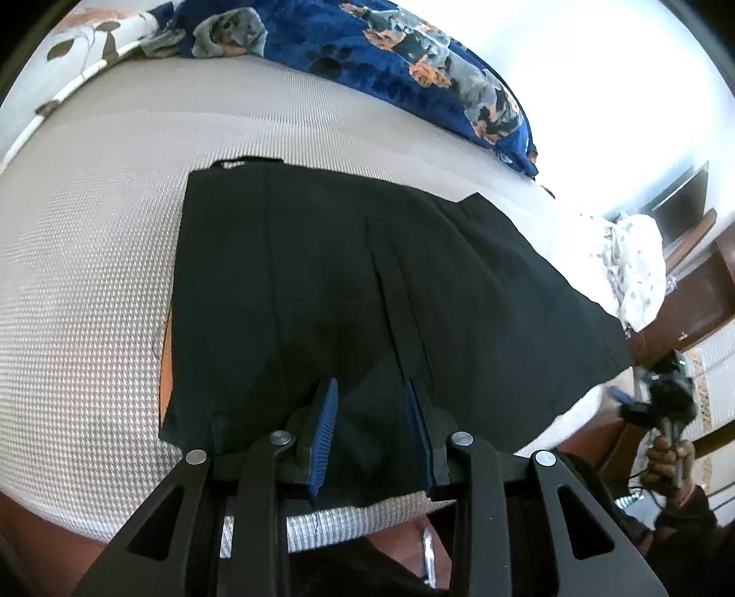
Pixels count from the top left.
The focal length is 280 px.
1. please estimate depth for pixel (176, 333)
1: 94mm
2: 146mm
1
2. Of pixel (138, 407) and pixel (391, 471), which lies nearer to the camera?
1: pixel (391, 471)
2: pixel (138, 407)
2
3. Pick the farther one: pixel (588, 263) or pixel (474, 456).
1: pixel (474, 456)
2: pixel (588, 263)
2
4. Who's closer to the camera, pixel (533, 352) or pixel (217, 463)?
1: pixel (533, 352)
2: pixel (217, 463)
2
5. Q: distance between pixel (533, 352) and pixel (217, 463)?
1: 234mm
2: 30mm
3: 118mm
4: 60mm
1
